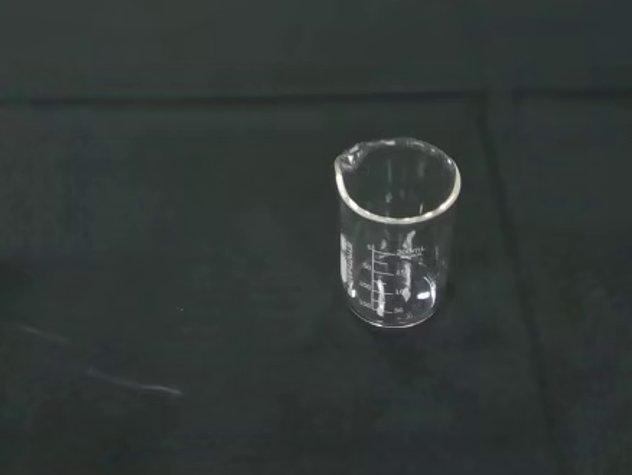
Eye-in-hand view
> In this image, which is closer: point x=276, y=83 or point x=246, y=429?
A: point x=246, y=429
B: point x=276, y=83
A
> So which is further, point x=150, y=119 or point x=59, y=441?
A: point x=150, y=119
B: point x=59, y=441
A
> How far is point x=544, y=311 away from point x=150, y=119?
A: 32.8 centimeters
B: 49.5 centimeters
A
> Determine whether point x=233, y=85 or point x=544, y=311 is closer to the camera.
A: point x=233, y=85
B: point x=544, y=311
B
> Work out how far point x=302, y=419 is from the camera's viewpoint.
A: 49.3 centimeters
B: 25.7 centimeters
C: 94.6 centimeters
A
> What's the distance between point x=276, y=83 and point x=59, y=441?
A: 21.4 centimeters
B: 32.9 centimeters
B
